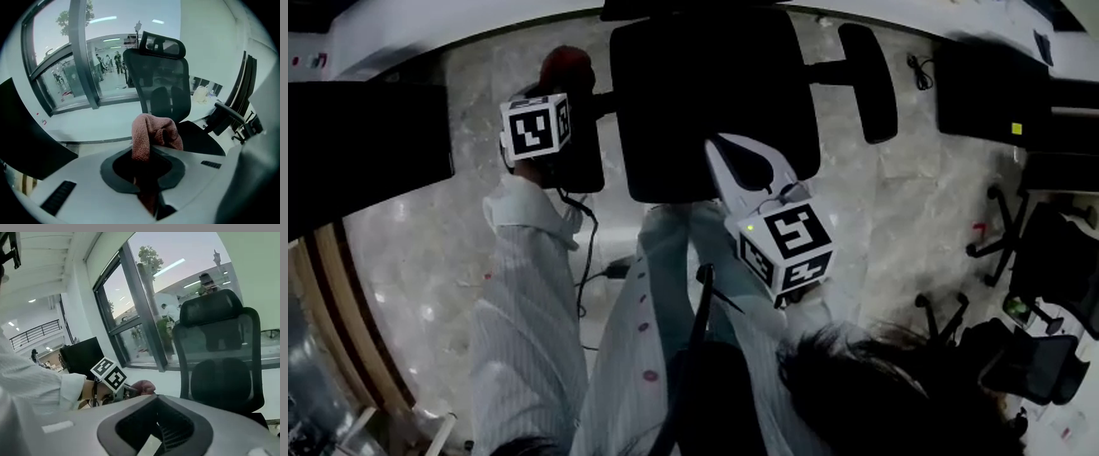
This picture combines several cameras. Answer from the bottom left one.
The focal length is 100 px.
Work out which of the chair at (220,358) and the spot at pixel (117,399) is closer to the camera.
the spot at pixel (117,399)

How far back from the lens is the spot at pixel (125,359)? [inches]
72.5 in

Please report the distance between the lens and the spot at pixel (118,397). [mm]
278 mm

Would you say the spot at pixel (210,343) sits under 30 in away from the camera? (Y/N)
Y

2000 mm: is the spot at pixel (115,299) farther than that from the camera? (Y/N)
N

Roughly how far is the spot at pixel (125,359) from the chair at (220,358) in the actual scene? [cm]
162.5 cm

